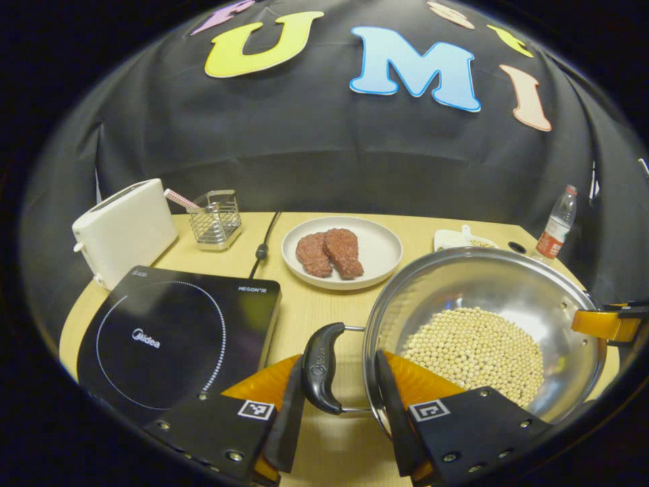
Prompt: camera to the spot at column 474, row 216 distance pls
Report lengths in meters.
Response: Roughly 0.566 meters.

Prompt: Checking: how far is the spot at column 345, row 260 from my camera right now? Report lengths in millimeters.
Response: Roughly 359 millimeters.

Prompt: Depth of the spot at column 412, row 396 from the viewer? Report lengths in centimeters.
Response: It's 6.9 centimeters away.

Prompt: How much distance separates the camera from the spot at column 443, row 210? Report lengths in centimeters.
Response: It's roughly 57.2 centimeters from the lens.

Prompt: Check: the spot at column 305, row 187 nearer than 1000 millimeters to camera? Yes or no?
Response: Yes.

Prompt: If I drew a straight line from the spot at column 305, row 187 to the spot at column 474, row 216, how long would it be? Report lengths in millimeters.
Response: It's about 536 millimeters.

